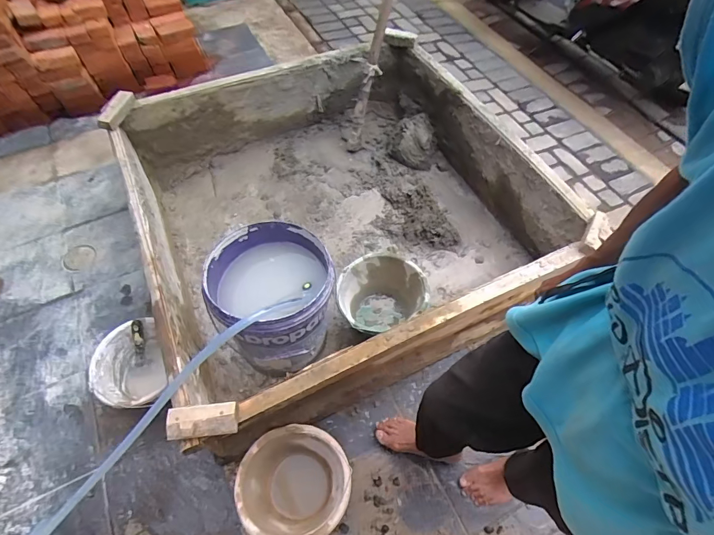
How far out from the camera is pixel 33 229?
1.412 m

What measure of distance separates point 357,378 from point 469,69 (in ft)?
6.053

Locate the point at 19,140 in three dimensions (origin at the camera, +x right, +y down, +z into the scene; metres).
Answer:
(-1.469, -0.555, 1.668)

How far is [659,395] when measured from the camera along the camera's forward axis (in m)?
0.257

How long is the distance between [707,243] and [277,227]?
0.909 m

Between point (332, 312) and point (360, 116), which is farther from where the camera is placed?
point (360, 116)

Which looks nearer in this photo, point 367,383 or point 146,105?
point 367,383

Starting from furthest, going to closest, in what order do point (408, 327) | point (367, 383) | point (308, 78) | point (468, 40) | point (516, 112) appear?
point (468, 40)
point (516, 112)
point (308, 78)
point (367, 383)
point (408, 327)

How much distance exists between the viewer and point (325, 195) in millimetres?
1531

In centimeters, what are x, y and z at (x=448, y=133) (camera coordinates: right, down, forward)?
(34.7, -51.0, 146.2)

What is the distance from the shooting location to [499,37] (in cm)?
228.5

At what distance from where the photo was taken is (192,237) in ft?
4.742

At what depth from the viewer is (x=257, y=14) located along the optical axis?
2.140m

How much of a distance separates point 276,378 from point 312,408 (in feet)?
0.529

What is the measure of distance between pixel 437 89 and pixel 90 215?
141.4cm

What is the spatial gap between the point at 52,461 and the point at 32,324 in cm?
45.4

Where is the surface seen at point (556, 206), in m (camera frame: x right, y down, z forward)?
(0.608, -0.187, 1.169)

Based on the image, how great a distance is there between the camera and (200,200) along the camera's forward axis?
1.487 m

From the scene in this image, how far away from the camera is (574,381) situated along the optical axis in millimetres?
410

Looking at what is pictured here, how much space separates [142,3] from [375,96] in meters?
1.042

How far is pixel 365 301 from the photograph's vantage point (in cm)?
127.8

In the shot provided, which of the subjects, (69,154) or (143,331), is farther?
(69,154)

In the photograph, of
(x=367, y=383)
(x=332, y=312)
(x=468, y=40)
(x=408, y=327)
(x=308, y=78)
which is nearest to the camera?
(x=408, y=327)
